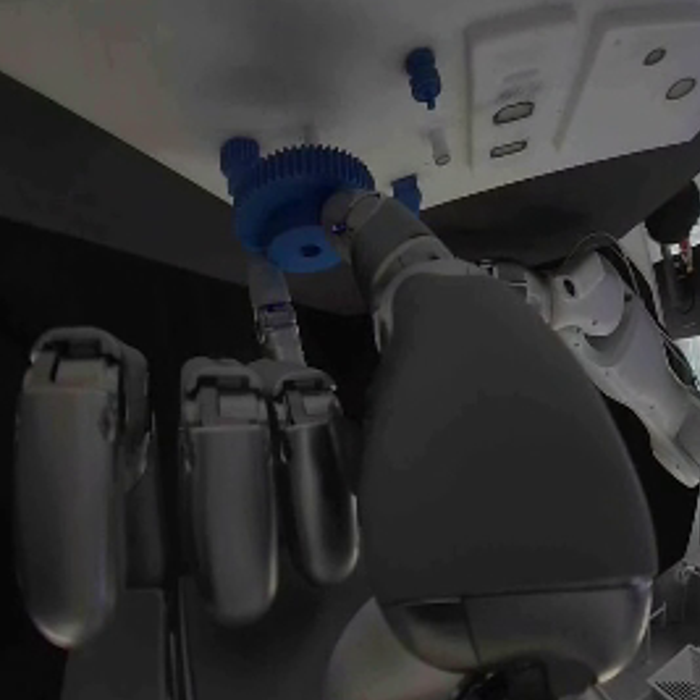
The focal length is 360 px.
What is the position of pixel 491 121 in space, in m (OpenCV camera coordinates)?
(0.081, -0.103, 0.174)

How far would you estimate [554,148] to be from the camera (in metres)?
0.213

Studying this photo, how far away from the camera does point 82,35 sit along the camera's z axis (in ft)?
0.270

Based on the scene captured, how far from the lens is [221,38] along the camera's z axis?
106mm

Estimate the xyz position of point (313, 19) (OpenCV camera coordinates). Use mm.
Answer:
(-14, -98, 108)

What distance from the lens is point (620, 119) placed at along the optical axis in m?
0.176

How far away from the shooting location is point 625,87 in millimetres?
144

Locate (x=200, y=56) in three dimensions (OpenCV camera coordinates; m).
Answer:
(-0.059, -0.090, 0.110)

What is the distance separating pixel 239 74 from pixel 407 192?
140 millimetres

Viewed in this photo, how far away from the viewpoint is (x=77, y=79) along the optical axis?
0.098 metres

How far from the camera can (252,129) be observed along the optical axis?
160 millimetres

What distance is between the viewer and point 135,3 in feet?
0.266

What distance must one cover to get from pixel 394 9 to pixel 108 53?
10.9 cm

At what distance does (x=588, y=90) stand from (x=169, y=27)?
208 millimetres

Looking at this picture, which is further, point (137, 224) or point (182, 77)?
point (137, 224)

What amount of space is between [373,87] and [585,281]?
34.2cm

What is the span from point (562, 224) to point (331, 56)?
40.8cm

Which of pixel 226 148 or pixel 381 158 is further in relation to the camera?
pixel 381 158

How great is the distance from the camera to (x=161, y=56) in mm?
104

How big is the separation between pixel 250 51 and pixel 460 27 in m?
0.087

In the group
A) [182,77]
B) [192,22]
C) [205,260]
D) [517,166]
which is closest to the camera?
[192,22]

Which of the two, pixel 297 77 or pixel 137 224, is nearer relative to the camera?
pixel 297 77

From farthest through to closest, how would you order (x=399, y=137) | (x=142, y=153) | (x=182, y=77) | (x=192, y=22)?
1. (x=399, y=137)
2. (x=142, y=153)
3. (x=182, y=77)
4. (x=192, y=22)
